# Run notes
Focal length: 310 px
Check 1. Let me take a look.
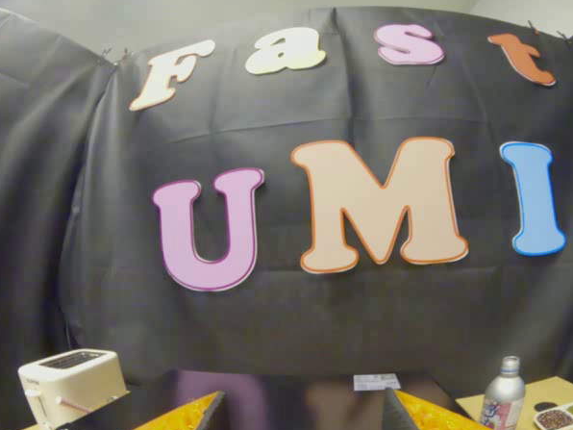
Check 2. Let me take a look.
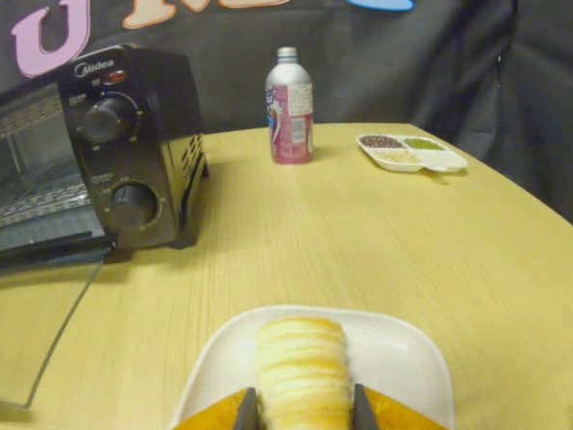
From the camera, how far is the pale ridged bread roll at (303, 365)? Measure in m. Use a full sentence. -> Along the camera's viewing axis, the pale ridged bread roll at (303, 365) is 0.131 m out.
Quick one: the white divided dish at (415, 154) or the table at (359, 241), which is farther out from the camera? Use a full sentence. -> Of the two, the table at (359, 241) and the white divided dish at (415, 154), the farther is the white divided dish.
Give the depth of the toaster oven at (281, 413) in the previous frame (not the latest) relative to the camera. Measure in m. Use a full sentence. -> From the look of it, the toaster oven at (281, 413) in the previous frame (not the latest) is 0.224 m from the camera.
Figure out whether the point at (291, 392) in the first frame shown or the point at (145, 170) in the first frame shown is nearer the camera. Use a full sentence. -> Checking the point at (145, 170) in the first frame shown against the point at (291, 392) in the first frame shown, the one with less depth is the point at (291, 392) in the first frame shown.
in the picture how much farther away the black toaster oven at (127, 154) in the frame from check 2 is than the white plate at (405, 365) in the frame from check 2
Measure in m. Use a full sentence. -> Relative to the camera, the black toaster oven at (127, 154) in the frame from check 2 is deeper than the white plate at (405, 365) in the frame from check 2 by 0.055 m.
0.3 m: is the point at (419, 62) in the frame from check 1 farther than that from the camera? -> yep
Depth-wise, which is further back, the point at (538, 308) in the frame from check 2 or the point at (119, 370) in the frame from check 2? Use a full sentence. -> Between the point at (538, 308) in the frame from check 2 and the point at (119, 370) in the frame from check 2, the greater distance from the camera belongs to the point at (538, 308) in the frame from check 2.
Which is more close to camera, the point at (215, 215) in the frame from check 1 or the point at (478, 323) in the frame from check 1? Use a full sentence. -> When the point at (215, 215) in the frame from check 1 and the point at (478, 323) in the frame from check 1 are compared by distance to the camera, the closer is the point at (478, 323) in the frame from check 1.
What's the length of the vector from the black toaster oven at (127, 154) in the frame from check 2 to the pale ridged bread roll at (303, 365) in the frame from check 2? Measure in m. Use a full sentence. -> The distance from the black toaster oven at (127, 154) in the frame from check 2 to the pale ridged bread roll at (303, 365) in the frame from check 2 is 0.199 m.
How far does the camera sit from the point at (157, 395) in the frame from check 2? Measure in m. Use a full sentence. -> Along the camera's viewing axis, the point at (157, 395) in the frame from check 2 is 0.144 m out.
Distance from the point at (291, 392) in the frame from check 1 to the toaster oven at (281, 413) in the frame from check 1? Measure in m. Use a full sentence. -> distance from the toaster oven at (281, 413) in the frame from check 1 to the point at (291, 392) in the frame from check 1 is roughly 0.052 m
